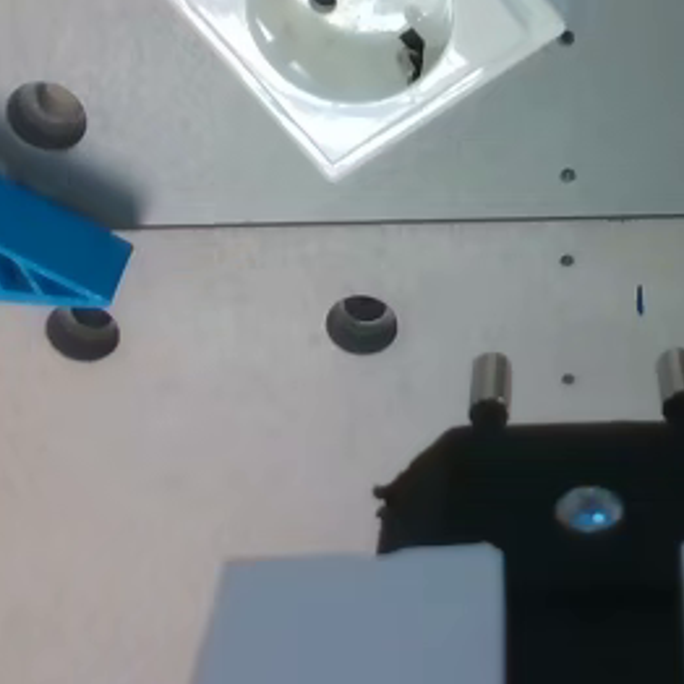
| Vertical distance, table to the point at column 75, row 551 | 0.0 centimetres. |
